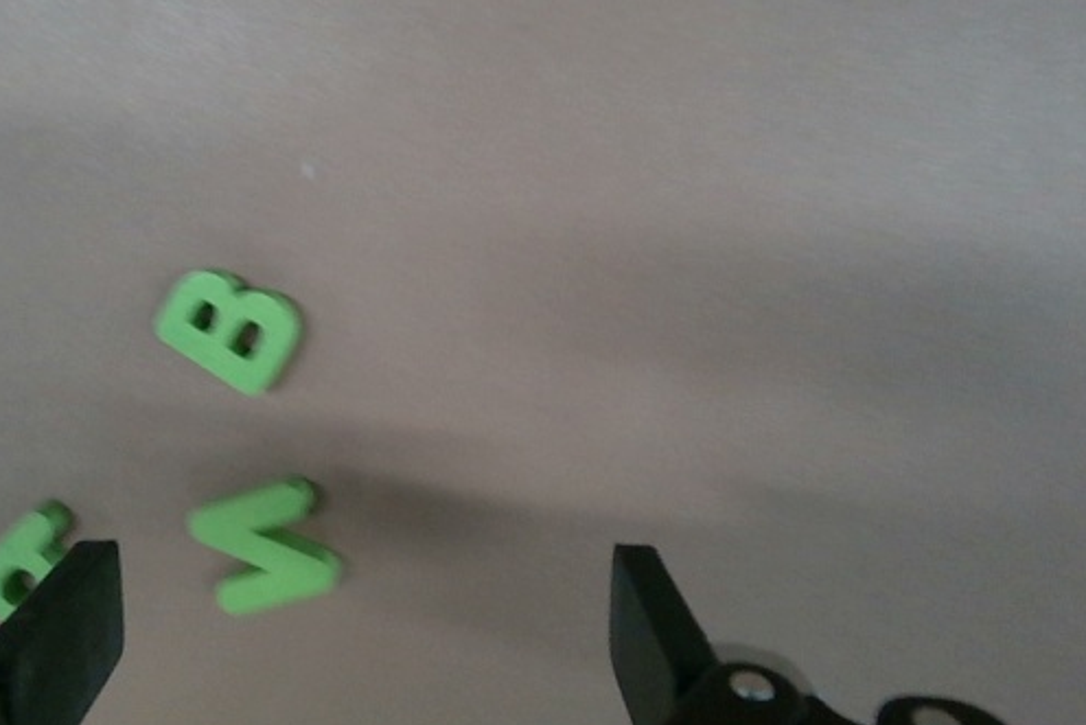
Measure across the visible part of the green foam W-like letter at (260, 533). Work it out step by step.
Actual size ≈ 3.1 cm
Edges: (246, 490), (284, 603)
Size in pixels = √((284 − 246)² + (603 − 490)²) = 119 px
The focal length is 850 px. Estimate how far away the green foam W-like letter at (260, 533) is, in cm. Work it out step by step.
Depth = focal length × actual size ÷ size in pixels = 850 × 3.1 ÷ 119 = 22.1 cm
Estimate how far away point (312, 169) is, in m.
0.211
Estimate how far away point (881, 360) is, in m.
0.202
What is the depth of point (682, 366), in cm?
20.8
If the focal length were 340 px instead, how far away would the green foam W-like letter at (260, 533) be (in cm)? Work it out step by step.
Depth = focal length × actual size ÷ size in pixels = 340 × 3.1 ÷ 119 = 8.9 cm
